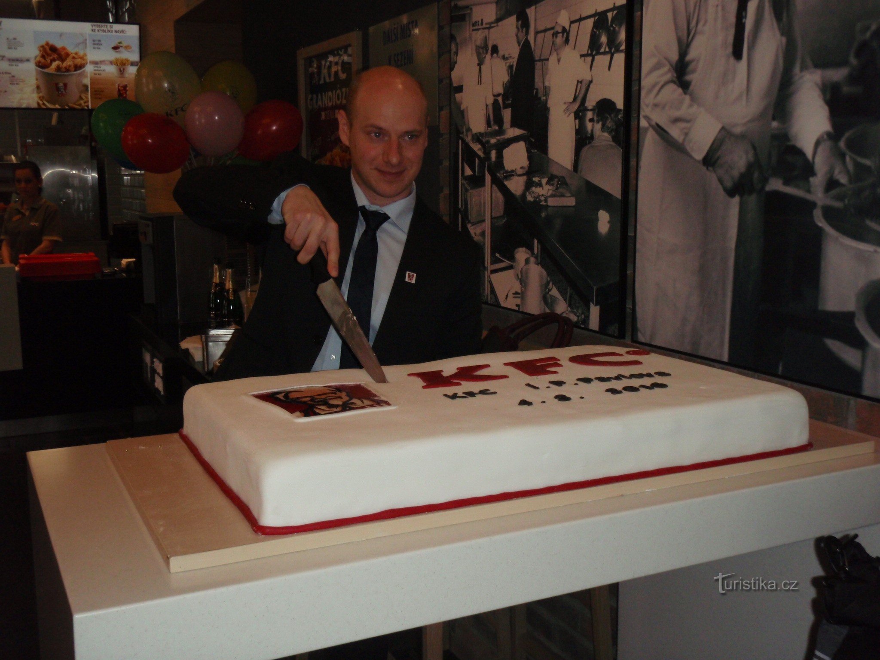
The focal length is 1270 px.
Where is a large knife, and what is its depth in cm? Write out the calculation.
Location: (344, 318)
Edge pixels: (313, 258), (379, 381)
Span in pixels = √((379 - 313)² + (381 - 258)²) = 140 px
Actual span ≈ 20.5 cm
Distance from the camera = focal length · actual span / span in pixels = 1270 · 20.5 / 140 = 186.0 cm
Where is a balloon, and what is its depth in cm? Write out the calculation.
Location: (166, 84)
Edge pixels: (148, 55), (182, 125)
Span in pixels = √((182 - 148)² + (125 - 55)²) = 78 px
Actual span ≈ 28.3 cm
Distance from the camera = focal length · actual span / span in pixels = 1270 · 28.3 / 78 = 460.8 cm
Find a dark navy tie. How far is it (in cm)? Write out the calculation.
Location: (362, 278)
Edge pixels: (350, 368), (373, 211)
Span in pixels = √((373 - 350)² + (368 - 211)²) = 159 px
Actual span ≈ 30.5 cm
Distance from the camera = focal length · actual span / span in pixels = 1270 · 30.5 / 159 = 243.6 cm
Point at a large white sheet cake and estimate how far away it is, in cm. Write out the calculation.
Location: (474, 429)
Edge pixels: (197, 451), (804, 403)
Span in pixels = √((804 - 197)² + (451 - 403)²) = 609 px
Actual span ≈ 79.5 cm
Distance from the camera = focal length · actual span / span in pixels = 1270 · 79.5 / 609 = 165.8 cm
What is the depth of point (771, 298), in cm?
219.7
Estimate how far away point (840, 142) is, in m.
2.026
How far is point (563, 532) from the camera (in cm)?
156.7
